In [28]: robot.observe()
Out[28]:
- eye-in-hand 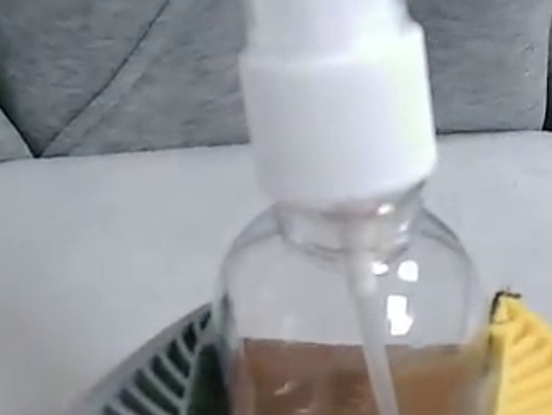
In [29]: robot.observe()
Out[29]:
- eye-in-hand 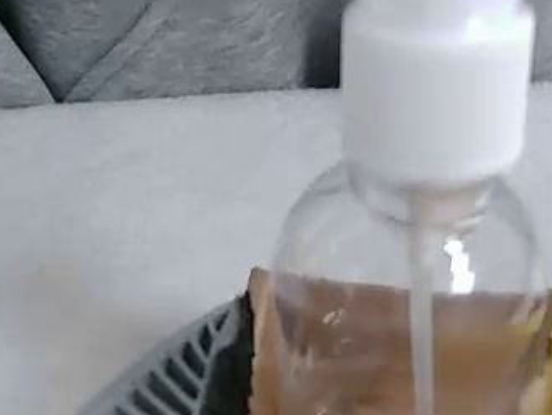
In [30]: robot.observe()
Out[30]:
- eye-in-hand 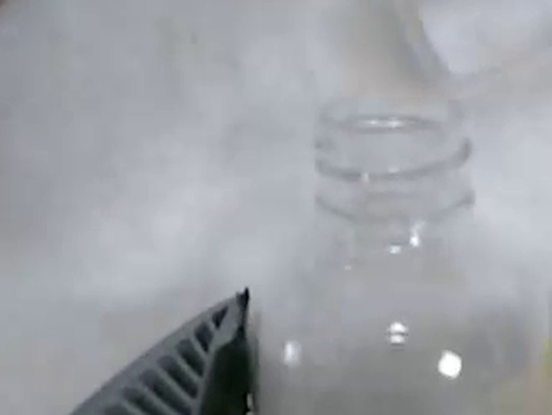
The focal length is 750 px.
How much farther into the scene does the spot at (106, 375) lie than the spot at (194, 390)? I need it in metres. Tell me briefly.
It's 0.032 m farther away.
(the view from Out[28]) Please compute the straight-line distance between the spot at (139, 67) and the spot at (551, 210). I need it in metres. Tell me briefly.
I'd say 0.140 m.
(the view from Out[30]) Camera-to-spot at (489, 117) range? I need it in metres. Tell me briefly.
0.117 m, roughly.
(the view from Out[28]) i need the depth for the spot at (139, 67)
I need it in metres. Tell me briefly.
0.236 m, roughly.
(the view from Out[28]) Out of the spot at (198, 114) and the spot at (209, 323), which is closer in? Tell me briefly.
It's the spot at (209, 323).
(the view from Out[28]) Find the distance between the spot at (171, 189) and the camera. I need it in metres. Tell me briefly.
The depth is 0.253 m.
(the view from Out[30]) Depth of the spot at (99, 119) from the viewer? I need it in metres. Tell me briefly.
I'd say 0.122 m.
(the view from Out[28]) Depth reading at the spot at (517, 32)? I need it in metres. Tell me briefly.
It's about 0.222 m away.
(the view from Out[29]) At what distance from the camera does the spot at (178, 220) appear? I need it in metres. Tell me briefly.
About 0.229 m.
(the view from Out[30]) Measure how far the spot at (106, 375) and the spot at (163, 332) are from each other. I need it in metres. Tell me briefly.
Roughly 0.014 m in a straight line.
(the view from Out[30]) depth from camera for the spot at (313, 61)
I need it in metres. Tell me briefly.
0.116 m or so.
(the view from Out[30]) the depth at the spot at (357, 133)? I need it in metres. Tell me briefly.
Close to 0.119 m.
